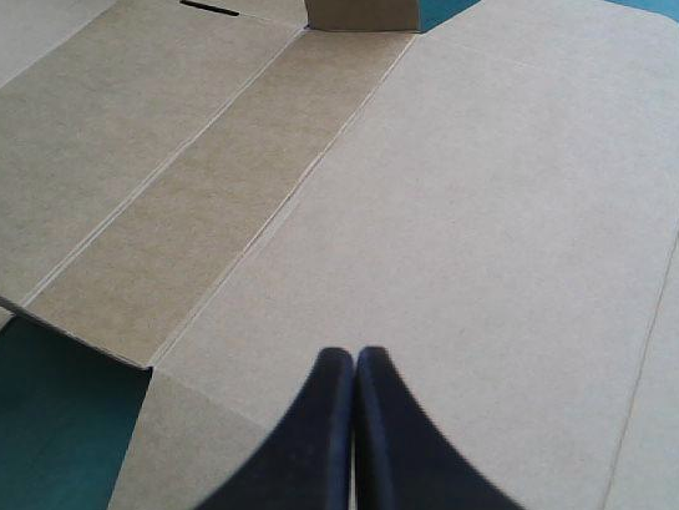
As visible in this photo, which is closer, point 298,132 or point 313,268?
point 313,268

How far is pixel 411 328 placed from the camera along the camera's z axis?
28.3cm

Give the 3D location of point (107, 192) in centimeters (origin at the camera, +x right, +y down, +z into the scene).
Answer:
(-13.7, -3.7, 36.4)

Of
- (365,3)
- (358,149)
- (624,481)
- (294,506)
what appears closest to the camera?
(294,506)

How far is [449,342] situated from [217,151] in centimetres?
18.8

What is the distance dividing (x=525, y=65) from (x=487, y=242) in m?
0.155

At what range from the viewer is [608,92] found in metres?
0.373

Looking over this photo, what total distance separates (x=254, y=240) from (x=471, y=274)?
0.113m

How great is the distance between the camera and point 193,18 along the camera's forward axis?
48.3 cm

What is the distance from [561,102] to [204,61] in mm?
247

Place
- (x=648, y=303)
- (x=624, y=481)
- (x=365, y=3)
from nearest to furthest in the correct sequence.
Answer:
(x=624, y=481)
(x=648, y=303)
(x=365, y=3)

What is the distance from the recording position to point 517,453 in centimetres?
24.6

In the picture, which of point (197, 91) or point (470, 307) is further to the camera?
point (197, 91)

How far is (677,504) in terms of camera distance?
23.1 centimetres

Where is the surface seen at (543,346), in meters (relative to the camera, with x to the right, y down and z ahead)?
(0.090, 0.040, 0.273)

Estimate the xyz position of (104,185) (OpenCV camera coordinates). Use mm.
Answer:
(-141, -42, 370)

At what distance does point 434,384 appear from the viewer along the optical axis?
0.267m

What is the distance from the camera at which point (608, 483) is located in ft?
0.777

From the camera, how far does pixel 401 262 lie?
0.304 meters

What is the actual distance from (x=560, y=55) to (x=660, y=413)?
0.246m

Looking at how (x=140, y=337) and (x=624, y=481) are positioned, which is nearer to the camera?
(x=624, y=481)

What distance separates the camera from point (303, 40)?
17.42 inches

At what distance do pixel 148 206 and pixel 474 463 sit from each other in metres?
0.222
